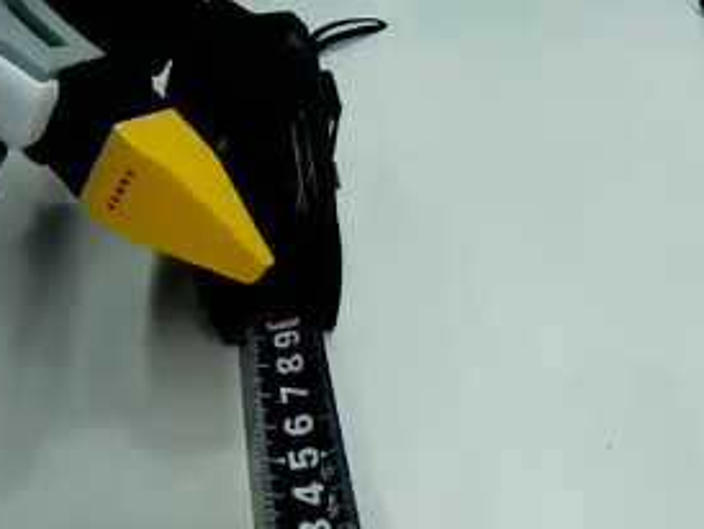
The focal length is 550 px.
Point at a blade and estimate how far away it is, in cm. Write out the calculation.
Location: (301, 458)
Edge pixels: (254, 498), (347, 478)
Apparent span = √((347 - 254)² + (498 - 478)²) = 95 px
Physical span ≈ 2.3 cm
Distance = focal length · physical span / apparent span = 550 · 2.3 / 95 = 13.3 cm
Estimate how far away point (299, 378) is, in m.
0.145
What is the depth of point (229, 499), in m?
0.147
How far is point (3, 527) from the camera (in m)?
0.145
